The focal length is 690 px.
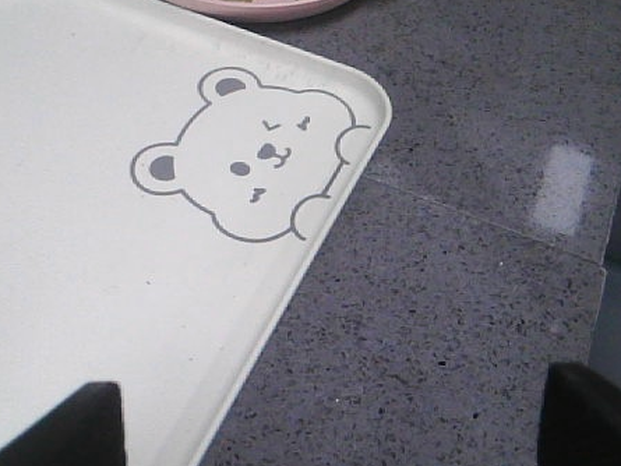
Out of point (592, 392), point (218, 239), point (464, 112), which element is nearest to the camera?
point (592, 392)

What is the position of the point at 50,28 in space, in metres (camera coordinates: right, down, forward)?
(-0.153, -0.121, 0.417)

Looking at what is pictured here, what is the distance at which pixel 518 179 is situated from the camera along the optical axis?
14.53 inches

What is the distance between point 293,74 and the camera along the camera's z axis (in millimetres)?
405

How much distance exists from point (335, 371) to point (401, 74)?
0.201 m

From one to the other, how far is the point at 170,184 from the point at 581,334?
0.211 metres

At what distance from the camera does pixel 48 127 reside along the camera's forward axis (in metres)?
0.371

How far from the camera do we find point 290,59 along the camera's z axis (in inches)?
15.91

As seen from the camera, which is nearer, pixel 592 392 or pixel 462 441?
pixel 592 392

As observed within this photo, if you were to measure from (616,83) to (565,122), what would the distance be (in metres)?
0.052

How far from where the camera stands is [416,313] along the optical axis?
1.037 feet

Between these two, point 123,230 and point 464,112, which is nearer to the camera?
point 123,230

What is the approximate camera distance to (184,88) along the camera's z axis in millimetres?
394

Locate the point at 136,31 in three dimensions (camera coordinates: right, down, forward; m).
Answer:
(-0.105, -0.121, 0.421)

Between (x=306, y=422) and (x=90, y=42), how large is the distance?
0.263 metres

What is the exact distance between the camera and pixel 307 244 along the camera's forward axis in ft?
1.090

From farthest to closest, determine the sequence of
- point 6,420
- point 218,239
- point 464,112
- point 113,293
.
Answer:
1. point 464,112
2. point 218,239
3. point 113,293
4. point 6,420

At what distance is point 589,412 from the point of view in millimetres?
97

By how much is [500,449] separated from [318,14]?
0.962 feet

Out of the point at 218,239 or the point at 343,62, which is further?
the point at 343,62

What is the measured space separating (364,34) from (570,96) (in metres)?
0.131

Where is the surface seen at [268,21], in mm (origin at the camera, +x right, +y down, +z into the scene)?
(-25, -129, 425)

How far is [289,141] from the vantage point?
14.69 inches
